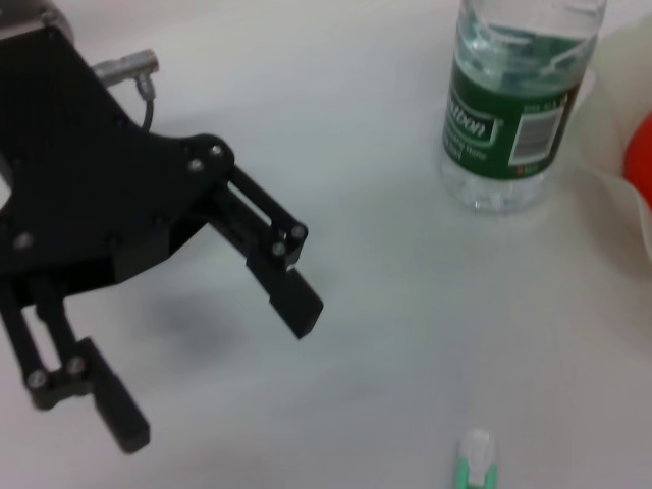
> For this image, determine the depth of point x=484, y=31. I need it in mm.
In this image, the depth of point x=484, y=31 is roughly 259 millimeters.
> does point x=406, y=366 sit further than 110 millimeters away from the lens
Answer yes or no.
yes
> depth of point x=405, y=97
I need it in mm.
The camera sees point x=405, y=97 at a depth of 390 millimeters.
> What's the distance to point x=142, y=18 from the camera position in mm?
From where the picture was taken, point x=142, y=18 is about 450 millimeters away.
> In terms of distance to the camera, which is greater: point x=341, y=41 or point x=621, y=431?
In terms of distance to the camera, between point x=341, y=41 and point x=621, y=431 the larger belongs to point x=341, y=41.
